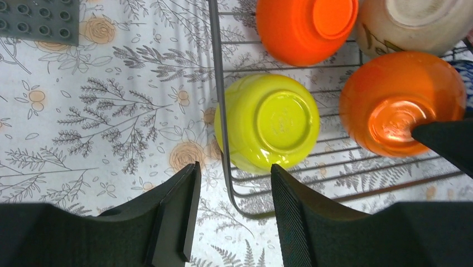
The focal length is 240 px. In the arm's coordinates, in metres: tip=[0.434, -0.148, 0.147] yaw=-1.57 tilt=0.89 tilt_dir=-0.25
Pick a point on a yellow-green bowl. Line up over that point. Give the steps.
Yellow-green bowl: pixel (273, 119)
Going straight down, the gripper lands at: (201, 150)
Gap right in the picture ≈ 0.055 m
Gap up in the picture ≈ 0.033 m
Picture right, in the arm's axes = (cos(yaw), sin(yaw)) = (cos(-1.57), sin(-1.57)) = (0.001, -1.000)
Picture up, in the arm's axes = (-sin(yaw), cos(yaw)) = (1.000, 0.001)
Move = gap right × picture right + gap up × picture up = 0.055 × (0.001, -1.000) + 0.033 × (1.000, 0.001) = (0.033, -0.055) m
Goal = tip + move = (0.434, -0.148) + (0.033, -0.055) = (0.467, -0.203) m
Length of the move = √(0.033² + (-0.055)²) = 0.064 m
Lined up already (within 0.02 m)? 0.064 ≥ 0.02, so no
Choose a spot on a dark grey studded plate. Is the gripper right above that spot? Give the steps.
Dark grey studded plate: pixel (35, 19)
Going straight down, the gripper lands at: (201, 150)
Gap right in the picture ≈ -0.155 m
Gap up in the picture ≈ 0.125 m
Picture right, in the arm's axes = (cos(yaw), sin(yaw)) = (cos(-1.57), sin(-1.57)) = (0.001, -1.000)
Picture up, in the arm's axes = (-sin(yaw), cos(yaw)) = (1.000, 0.001)
Move = gap right × picture right + gap up × picture up = -0.155 × (0.001, -1.000) + 0.125 × (1.000, 0.001) = (0.125, 0.155) m
Goal = tip + move = (0.434, -0.148) + (0.125, 0.155) = (0.559, 0.007) m
Length of the move = √(0.125² + 0.155²) = 0.199 m
Lined up (within 0.02 m)? 0.199 ≥ 0.02, so no
